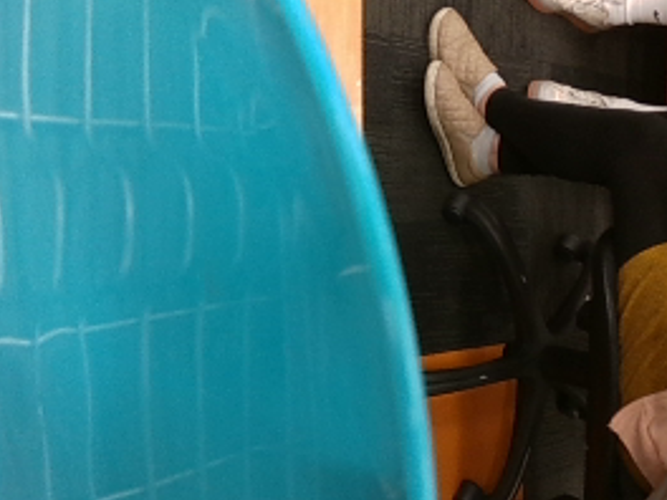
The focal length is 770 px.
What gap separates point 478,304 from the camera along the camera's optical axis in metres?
1.564

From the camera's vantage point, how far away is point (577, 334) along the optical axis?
1501 millimetres

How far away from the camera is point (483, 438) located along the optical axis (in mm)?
1532

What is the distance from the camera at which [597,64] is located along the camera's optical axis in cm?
175.7

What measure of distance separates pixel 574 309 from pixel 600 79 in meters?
0.607

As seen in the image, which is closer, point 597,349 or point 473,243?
point 597,349

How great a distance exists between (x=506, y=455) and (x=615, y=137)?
2.443 ft

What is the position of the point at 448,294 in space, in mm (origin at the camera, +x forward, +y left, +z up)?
(1514, -227, -87)

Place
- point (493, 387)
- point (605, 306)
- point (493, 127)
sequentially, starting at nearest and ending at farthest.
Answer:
point (605, 306), point (493, 127), point (493, 387)

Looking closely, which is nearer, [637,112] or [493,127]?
[637,112]

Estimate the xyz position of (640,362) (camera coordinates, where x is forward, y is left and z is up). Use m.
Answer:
(1.091, -0.436, -0.160)

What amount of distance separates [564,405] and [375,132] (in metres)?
0.765

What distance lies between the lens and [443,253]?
1.502m

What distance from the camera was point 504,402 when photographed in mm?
1554

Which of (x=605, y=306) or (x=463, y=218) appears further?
(x=463, y=218)

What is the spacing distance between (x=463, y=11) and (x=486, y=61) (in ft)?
0.418

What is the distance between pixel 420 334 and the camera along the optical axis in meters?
1.476

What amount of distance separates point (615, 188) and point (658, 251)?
11.7 centimetres

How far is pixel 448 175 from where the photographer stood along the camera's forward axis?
1498mm

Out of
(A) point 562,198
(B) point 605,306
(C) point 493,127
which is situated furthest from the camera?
(A) point 562,198

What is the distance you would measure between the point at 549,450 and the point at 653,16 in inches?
37.48

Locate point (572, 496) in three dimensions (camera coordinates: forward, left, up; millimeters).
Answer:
(1719, -533, -550)

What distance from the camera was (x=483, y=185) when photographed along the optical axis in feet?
5.080
